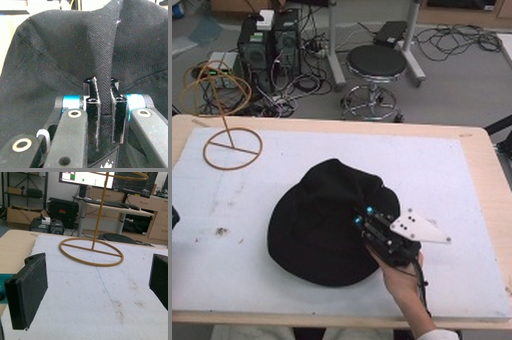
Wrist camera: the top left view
Q1. What depth does the camera see the surface at (143, 113) at?
A: 114 mm
B: 73 mm
A1. B

Q2. What's the camera-distance offset of the surface at (50, 122) beyond the surface at (69, 159)?
A: 6 mm
B: 12 mm
C: 24 mm
A2. C

Q3. I want to know how far the surface at (77, 101) is from the surface at (50, 122).
A: 56 mm
B: 34 mm
C: 21 mm
A3. C

Q4. which of the surface at (117, 101) and the surface at (26, 153) does the camera see from farther away
A: the surface at (117, 101)
B: the surface at (26, 153)
A4. A

Q5. Looking at this photo, what's the depth of the surface at (6, 33)?
A: 940 mm
B: 1638 mm
A5. B

